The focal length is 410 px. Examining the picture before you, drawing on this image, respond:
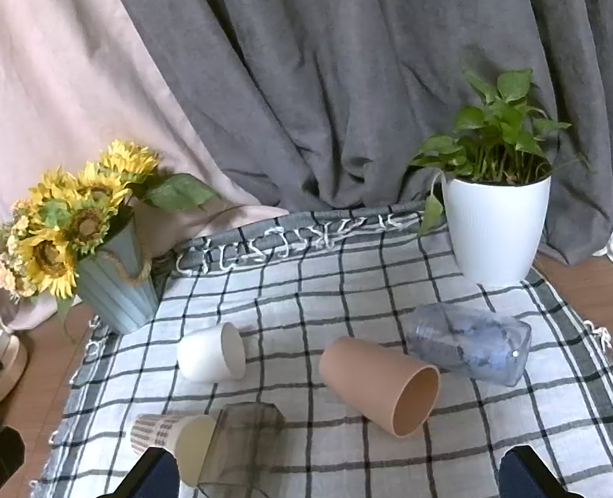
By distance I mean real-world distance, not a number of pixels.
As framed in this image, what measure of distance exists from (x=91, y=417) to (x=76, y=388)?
0.276 ft

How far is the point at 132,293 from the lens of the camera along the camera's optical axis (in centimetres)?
59.5

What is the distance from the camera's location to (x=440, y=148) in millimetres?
433

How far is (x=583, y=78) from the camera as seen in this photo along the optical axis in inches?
15.68

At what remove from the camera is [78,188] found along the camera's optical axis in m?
0.50

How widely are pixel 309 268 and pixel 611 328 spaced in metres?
0.44

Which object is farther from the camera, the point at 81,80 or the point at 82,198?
the point at 81,80

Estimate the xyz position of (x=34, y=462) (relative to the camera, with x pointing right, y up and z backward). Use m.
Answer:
(-0.395, -0.271, -0.434)

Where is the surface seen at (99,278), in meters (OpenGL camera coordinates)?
(-0.298, -0.030, -0.543)

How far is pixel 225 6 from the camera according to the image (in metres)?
0.50

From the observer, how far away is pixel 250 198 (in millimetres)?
736

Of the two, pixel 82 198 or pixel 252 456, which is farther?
pixel 82 198

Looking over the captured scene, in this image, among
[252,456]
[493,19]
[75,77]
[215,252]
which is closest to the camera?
[252,456]

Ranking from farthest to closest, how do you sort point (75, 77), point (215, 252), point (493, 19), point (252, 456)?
point (215, 252) → point (75, 77) → point (493, 19) → point (252, 456)

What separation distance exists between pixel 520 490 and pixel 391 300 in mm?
460

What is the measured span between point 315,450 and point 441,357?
158 mm

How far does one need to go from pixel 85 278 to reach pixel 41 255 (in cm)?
8.8

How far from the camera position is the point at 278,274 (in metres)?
0.65

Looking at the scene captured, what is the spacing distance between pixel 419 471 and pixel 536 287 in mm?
305

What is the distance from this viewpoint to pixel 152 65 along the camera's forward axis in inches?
23.76

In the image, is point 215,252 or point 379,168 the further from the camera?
point 215,252

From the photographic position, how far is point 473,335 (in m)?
0.37

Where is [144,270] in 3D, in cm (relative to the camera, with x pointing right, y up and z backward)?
(-24.7, -2.5, -59.9)
